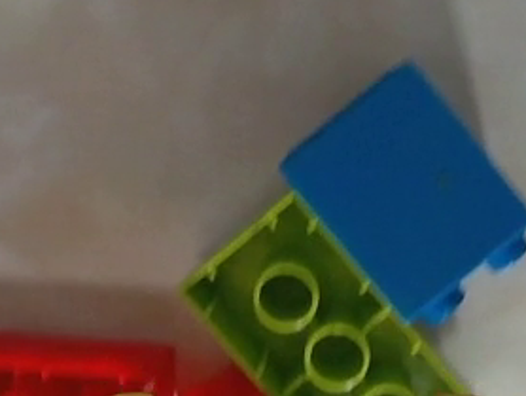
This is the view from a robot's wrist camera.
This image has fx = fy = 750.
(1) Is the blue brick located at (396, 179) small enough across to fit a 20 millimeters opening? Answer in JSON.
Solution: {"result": false}
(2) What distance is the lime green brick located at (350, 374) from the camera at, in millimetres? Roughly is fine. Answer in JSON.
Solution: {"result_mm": 151}
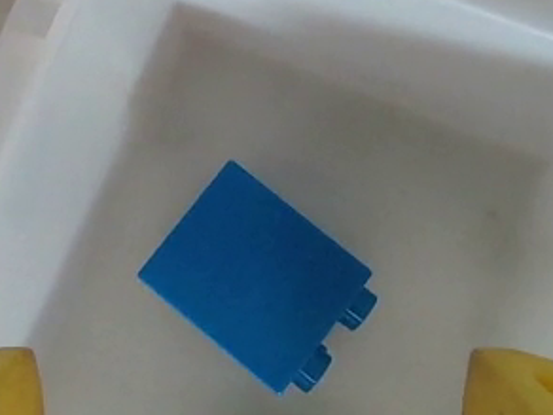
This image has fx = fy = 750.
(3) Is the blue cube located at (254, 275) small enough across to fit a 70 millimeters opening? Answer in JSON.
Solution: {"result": true}
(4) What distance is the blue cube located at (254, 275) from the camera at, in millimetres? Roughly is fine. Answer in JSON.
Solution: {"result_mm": 155}
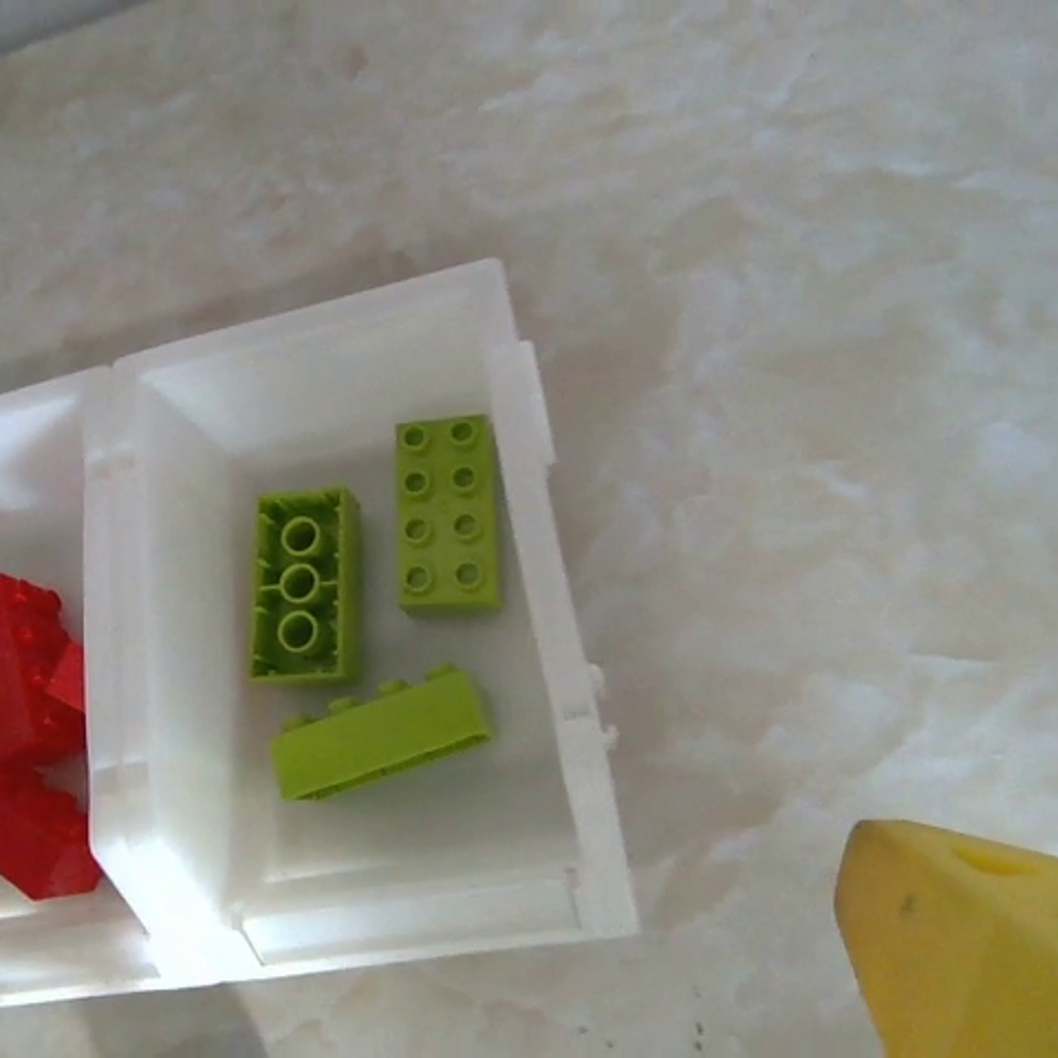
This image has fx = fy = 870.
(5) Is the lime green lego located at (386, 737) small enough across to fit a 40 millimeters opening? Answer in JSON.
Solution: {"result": true}
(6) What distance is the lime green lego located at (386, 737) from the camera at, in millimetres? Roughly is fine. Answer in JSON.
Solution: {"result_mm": 253}
